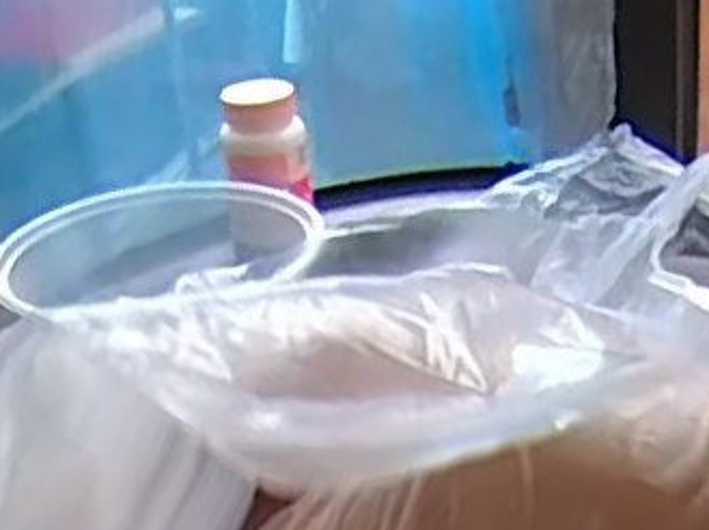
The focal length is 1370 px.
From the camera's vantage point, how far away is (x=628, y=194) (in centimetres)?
88.6

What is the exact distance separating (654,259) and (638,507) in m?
0.281

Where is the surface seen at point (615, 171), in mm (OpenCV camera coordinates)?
(169, -61, 882)

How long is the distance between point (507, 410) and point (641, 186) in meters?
0.640

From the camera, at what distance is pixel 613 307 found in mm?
563

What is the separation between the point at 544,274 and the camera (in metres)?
0.588

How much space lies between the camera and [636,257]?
1.775ft

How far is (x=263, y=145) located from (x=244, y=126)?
0.76 inches

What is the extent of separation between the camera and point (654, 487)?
267mm

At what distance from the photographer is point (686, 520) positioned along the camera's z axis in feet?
0.881

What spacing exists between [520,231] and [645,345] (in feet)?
0.238

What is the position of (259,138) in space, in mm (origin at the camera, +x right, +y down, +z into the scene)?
(-67, -89, 973)

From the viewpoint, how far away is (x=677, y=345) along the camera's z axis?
0.561 meters

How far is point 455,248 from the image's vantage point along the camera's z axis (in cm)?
62.1

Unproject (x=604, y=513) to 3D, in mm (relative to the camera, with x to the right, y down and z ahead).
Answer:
(49, 49, 269)

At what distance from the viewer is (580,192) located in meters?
0.886
